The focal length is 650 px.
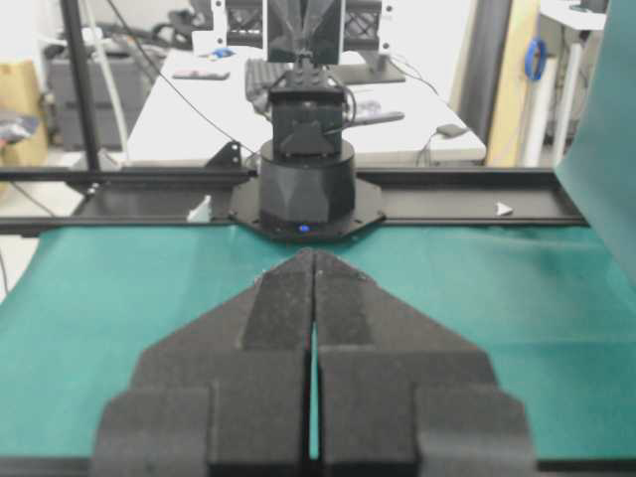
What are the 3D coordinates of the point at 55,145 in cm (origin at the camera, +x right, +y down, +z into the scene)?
(-144.0, -57.1, 358.9)

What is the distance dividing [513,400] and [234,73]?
4.967 ft

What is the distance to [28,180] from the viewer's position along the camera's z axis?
91.3 centimetres

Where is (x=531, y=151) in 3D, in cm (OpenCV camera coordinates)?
(85.2, -38.0, 253.5)

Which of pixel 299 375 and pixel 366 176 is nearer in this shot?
pixel 299 375

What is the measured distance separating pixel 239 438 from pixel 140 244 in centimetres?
71.2

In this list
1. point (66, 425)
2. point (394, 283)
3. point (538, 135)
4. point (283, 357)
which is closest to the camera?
point (283, 357)

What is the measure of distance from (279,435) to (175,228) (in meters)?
0.74

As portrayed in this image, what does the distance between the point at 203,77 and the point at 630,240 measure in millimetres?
1075

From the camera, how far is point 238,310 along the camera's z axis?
0.360 ft

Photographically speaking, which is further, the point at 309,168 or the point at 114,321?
the point at 309,168

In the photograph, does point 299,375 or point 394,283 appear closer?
point 299,375

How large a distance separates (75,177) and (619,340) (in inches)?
28.49

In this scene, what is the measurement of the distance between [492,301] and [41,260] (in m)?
0.50

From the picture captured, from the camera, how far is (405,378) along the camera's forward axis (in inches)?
3.41

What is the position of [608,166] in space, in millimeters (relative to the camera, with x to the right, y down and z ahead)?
(320, -89, 701)

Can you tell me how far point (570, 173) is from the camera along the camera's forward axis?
795 mm

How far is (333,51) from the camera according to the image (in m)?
0.70

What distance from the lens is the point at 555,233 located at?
80.6cm

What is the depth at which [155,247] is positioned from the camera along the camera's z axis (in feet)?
2.49

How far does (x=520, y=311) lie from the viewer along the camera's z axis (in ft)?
2.16

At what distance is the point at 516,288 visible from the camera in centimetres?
69.4

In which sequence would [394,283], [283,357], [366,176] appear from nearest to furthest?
[283,357] < [394,283] < [366,176]
